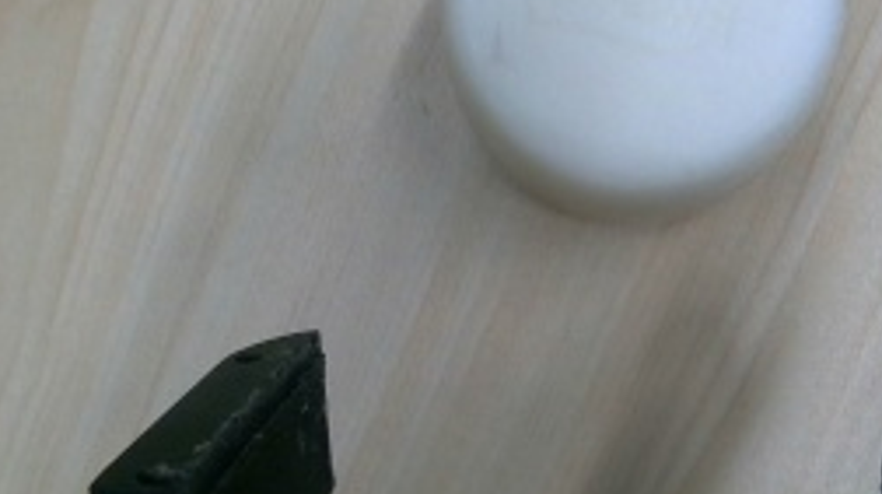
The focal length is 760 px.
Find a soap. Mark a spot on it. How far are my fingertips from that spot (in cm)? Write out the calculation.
Where the fingertips would meet: at (611, 373), depth ~ 11.2 cm
Soap: at (642, 22), depth ~ 11.4 cm
Forward = object depth - fingertip depth = 11.4 - 11.2 = 0.2 cm
Right of the fingertips ~ 0.5 cm
Down from the fingertips ~ -5.3 cm
Distance = sqrt(forward**2 + right**2 + down**2) = sqrt(0.2**2 + 0.5**2 + (-5.3)**2) = 5.3 cm
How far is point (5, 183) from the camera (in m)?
0.162
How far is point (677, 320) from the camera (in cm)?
15.0
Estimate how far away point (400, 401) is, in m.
0.155
